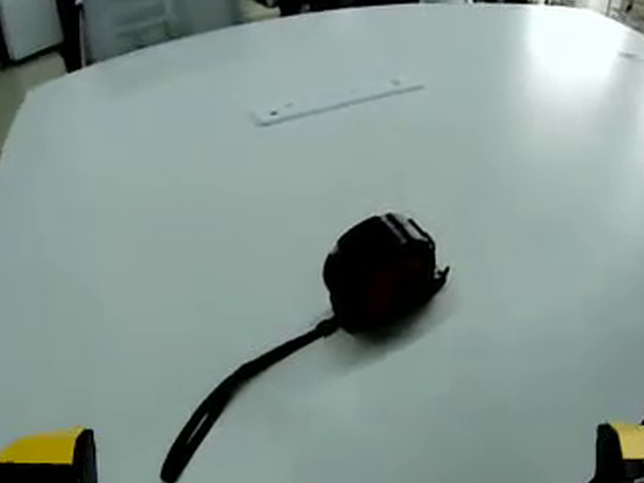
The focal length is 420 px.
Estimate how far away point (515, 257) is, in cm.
39.9
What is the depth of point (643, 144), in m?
0.609
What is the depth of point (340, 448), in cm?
26.0
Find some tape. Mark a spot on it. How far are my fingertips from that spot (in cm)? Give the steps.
Where the fingertips would meet: at (376, 425), depth ~ 11.6 cm
Tape: at (382, 273), depth ~ 29.6 cm
Forward = object depth - fingertip depth = 29.6 - 11.6 = 18.0 cm
Right of the fingertips ~ 0.9 cm
Down from the fingertips ~ -2.6 cm
Distance = sqrt(forward**2 + right**2 + down**2) = sqrt(18.0**2 + 0.9**2 + (-2.6)**2) = 18.2 cm
